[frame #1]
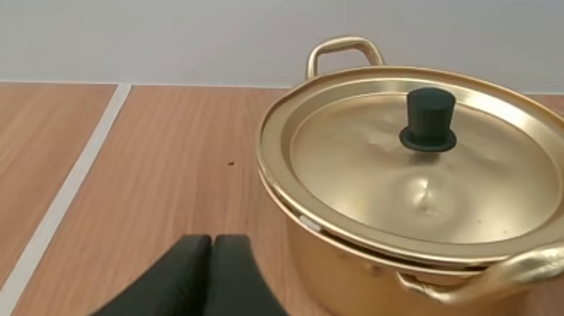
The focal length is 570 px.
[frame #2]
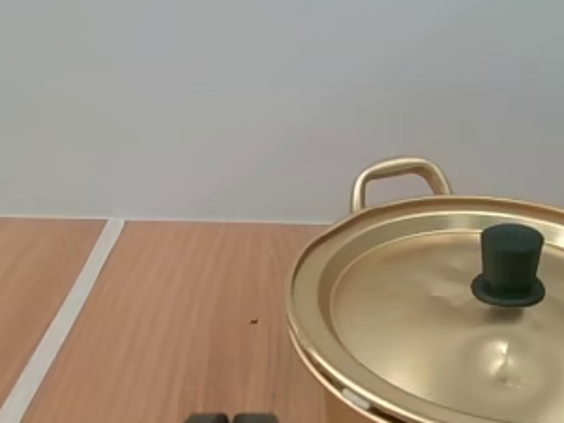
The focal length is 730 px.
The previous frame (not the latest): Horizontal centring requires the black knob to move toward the left.
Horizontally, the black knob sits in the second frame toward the right.
